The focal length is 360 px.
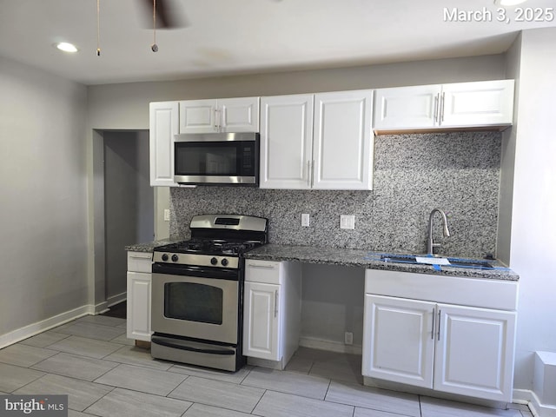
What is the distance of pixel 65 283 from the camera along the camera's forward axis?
12.4ft

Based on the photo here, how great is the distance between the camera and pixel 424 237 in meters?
2.97

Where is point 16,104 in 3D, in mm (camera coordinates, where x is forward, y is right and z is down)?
(3236, -2345, -929)

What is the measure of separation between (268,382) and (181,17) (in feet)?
8.41

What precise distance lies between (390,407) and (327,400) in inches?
16.0

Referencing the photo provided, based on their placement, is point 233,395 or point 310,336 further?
point 310,336

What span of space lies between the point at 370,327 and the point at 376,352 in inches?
6.8

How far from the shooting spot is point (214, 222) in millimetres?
3434

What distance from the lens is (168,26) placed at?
2.43 metres

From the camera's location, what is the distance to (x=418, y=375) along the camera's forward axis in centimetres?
243

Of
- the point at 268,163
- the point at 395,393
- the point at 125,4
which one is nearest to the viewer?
the point at 125,4

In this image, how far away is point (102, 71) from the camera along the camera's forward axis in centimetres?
346

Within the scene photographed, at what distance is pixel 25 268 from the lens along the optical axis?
3.36 metres

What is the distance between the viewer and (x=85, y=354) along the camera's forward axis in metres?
3.05

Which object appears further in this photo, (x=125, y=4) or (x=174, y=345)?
(x=174, y=345)

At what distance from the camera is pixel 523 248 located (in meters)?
2.42

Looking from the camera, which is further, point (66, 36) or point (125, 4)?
point (66, 36)

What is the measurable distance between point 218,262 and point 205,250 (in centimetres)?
16

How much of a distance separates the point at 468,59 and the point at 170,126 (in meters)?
2.53

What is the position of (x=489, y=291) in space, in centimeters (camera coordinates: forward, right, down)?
(227, 133, 52)

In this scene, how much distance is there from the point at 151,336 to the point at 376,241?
203 centimetres

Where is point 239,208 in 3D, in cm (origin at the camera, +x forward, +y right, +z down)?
(346, -37, 0)

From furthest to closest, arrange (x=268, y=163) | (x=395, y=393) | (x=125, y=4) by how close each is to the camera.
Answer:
(x=268, y=163) > (x=395, y=393) > (x=125, y=4)
